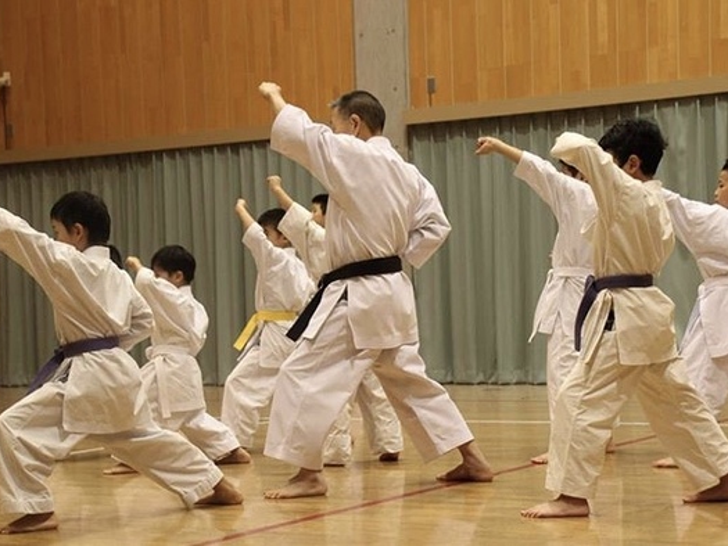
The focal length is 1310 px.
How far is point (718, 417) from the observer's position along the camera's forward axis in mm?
7316

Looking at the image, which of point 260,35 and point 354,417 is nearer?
point 354,417

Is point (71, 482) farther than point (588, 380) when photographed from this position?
Yes

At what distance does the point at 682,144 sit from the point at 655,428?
5299mm

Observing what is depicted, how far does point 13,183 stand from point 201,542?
373 inches

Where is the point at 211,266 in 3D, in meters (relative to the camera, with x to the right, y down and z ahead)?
(-1.37, -0.06, 11.71)

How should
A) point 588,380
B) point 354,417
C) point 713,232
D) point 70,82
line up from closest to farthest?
point 588,380
point 713,232
point 354,417
point 70,82

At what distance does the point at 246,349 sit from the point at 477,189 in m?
3.70

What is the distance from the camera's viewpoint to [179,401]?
610 cm

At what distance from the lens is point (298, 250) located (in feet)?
21.9

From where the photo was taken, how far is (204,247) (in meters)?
11.8

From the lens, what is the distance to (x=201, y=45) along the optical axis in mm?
11699

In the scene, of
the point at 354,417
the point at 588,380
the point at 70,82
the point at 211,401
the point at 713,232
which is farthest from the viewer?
the point at 70,82

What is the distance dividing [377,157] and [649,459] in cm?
191

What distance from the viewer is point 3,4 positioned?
1285 centimetres

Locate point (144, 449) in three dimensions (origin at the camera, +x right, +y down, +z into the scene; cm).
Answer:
(-77, 62, 456)

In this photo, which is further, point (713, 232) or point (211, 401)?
point (211, 401)

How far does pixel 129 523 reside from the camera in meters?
4.57

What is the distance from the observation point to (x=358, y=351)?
195 inches

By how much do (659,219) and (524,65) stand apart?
18.9ft

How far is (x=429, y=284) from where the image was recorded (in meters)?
10.5

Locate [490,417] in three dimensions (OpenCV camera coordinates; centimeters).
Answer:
(75, 86, 780)

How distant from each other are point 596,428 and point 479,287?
6097 millimetres
